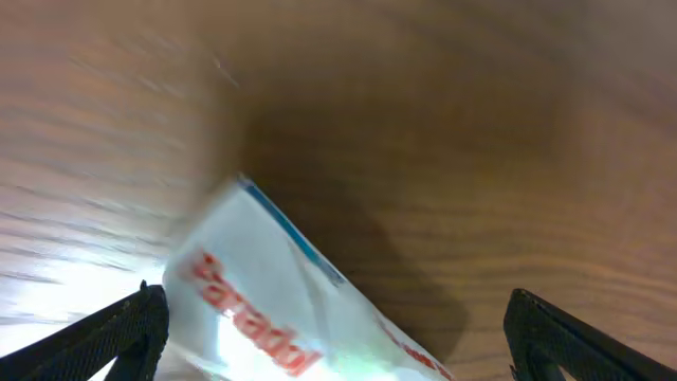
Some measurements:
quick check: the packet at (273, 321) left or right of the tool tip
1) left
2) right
1
